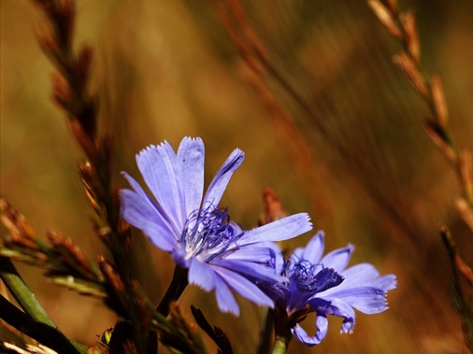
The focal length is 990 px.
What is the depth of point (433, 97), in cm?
21.5
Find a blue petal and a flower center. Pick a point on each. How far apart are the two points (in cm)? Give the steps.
Blue petal: at (164, 180), depth ≈ 15.8 cm
Flower center: at (304, 283), depth ≈ 16.1 cm
Difference in the image plane ≈ 2.8 cm
Depth difference = 16.1 − 15.8 = 0.3 cm
Total distance = √(difference in the image plane² + depth difference²) = √(2.8² + 0.3²) = 2.8 cm
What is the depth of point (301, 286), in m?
0.160
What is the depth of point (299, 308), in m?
0.163
